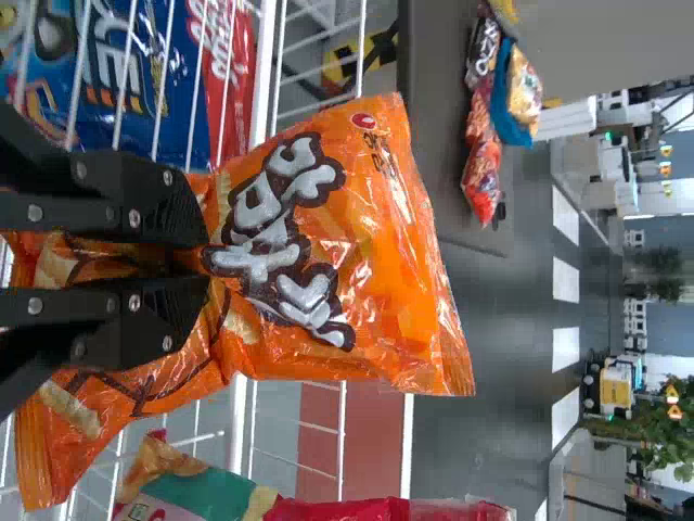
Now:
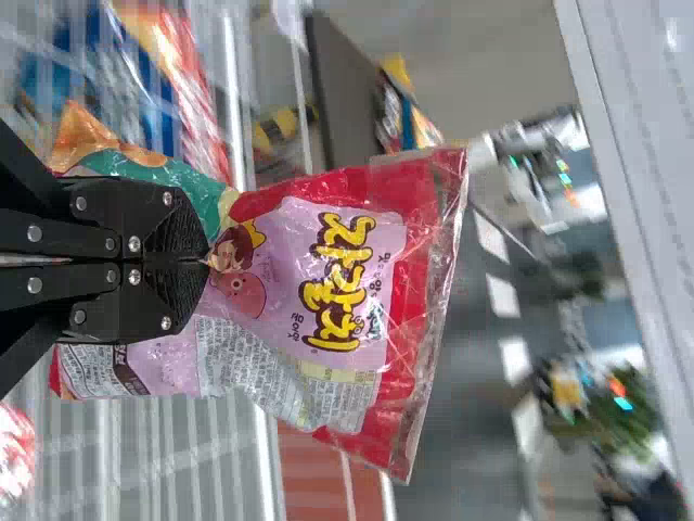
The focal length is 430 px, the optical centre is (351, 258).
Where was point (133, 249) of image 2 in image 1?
moved
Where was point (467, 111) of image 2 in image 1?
[576, 62]
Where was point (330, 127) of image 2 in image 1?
[410, 53]
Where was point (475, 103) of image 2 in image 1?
[588, 53]
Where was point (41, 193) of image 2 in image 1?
on the gripper
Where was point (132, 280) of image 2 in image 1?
moved
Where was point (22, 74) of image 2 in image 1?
out of view
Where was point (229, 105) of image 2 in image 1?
out of view
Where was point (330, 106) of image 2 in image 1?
[414, 28]
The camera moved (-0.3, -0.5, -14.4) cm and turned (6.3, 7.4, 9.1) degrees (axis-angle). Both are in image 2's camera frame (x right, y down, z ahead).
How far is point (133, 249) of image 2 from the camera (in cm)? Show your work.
Match in image 1: it moved, so can't triangulate
Estimated depth: about 13.6 cm
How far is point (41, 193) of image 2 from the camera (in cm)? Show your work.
Match in image 1: it moves with the camera, so can't triangulate
Estimated depth: about 10.7 cm
